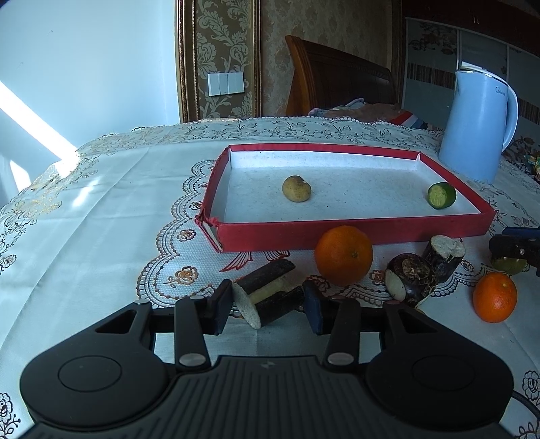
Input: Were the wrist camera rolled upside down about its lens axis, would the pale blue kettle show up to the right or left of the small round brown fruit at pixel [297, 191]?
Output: left
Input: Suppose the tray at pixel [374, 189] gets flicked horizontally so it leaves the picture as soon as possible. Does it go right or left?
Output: right
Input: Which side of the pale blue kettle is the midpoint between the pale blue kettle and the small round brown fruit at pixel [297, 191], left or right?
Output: left
